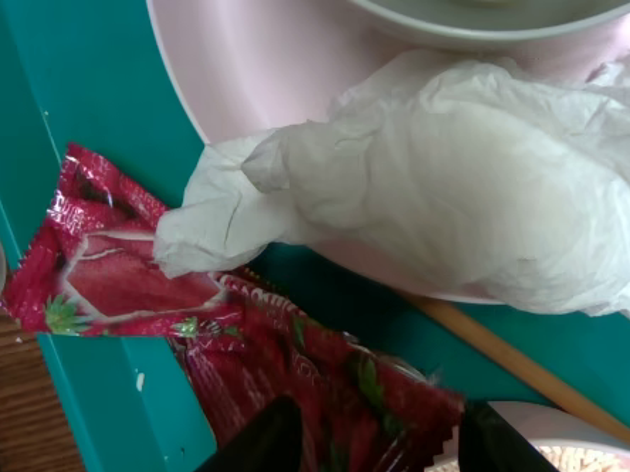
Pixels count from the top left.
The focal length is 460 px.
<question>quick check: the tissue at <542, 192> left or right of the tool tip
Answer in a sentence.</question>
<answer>With the gripper as reference, the tissue at <542, 192> sits to the right.</answer>
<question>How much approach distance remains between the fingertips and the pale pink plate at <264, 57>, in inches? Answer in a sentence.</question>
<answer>Counting only the direction the gripper points, the pale pink plate at <264, 57> is ahead of the jaw tips by 2.9 in.</answer>
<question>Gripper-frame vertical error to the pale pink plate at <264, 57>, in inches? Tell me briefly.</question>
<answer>Move the gripper 2.6 in up.</answer>
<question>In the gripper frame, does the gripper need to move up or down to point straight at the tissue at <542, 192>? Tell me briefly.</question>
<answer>It's up in the gripper's frame.</answer>
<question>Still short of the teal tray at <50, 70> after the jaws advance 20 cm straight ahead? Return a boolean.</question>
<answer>false</answer>
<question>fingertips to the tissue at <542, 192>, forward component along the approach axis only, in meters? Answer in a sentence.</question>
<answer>Measured along the approach axis, the fingertips are short of the tissue at <542, 192> by 0.016 m.</answer>
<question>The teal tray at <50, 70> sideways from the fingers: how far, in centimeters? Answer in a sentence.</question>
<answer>For the fingers to line up with the teal tray at <50, 70>, the hand should shift 10.3 cm left.</answer>
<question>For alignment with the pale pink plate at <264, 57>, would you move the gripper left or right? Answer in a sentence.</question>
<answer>The lateral correction needed for the pale pink plate at <264, 57> is to the left.</answer>
